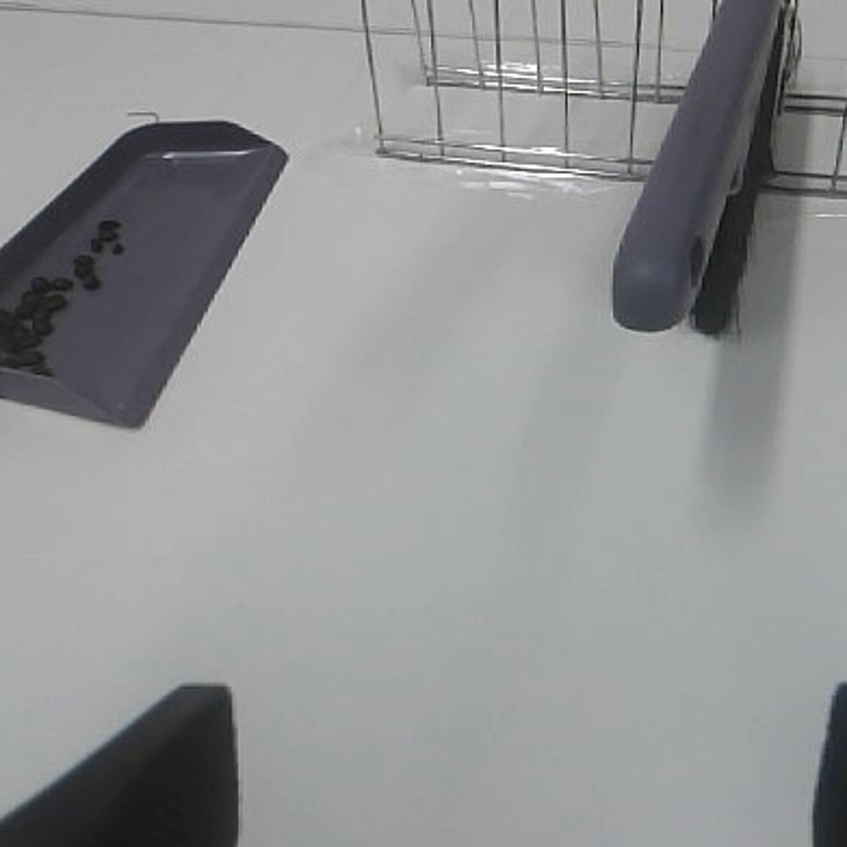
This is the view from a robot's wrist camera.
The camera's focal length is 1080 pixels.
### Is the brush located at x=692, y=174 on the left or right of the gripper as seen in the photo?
Hmm, right.

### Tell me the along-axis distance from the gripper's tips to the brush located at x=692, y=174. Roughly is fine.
About 289 millimeters along the axis.

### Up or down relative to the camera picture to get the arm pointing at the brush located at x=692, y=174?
The gripper should go up.

